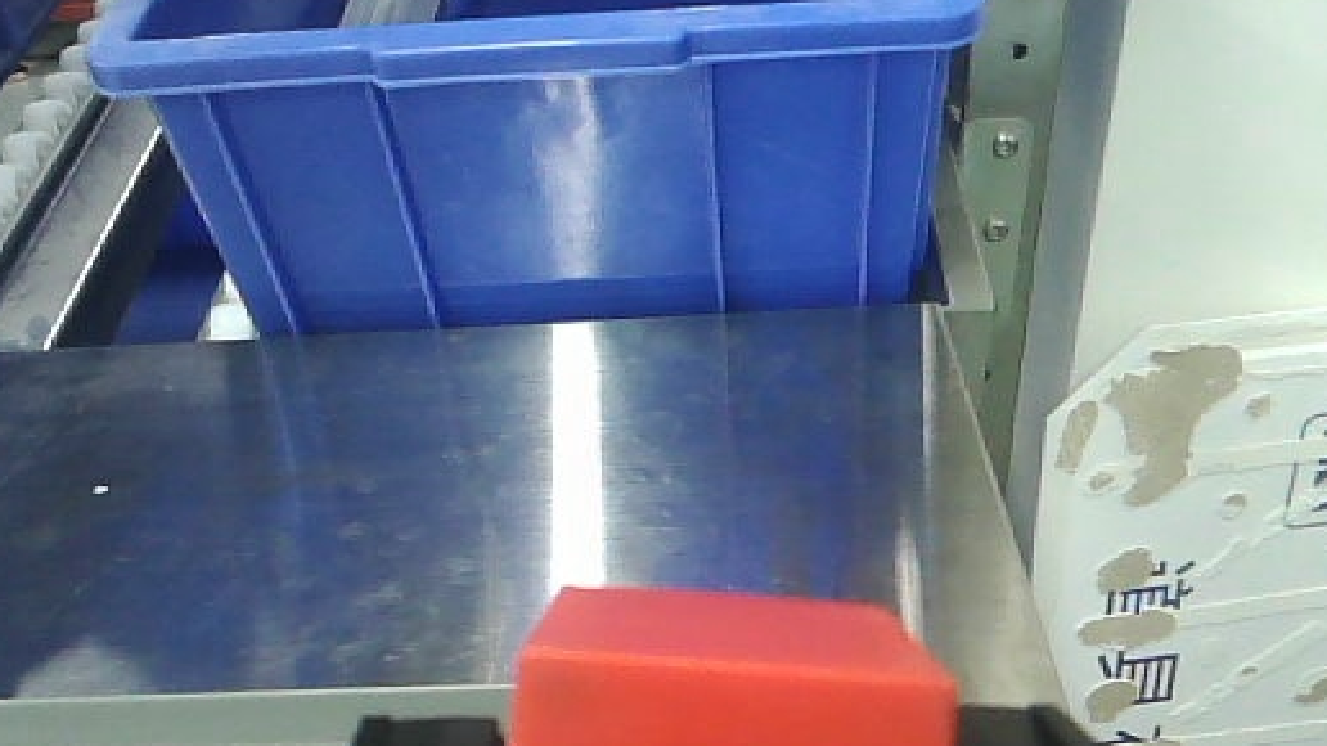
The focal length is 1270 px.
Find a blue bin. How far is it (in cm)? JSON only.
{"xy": [664, 104], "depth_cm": 52.4}
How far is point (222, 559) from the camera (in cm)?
47.3
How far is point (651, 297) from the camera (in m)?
0.603
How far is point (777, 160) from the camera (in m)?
0.549
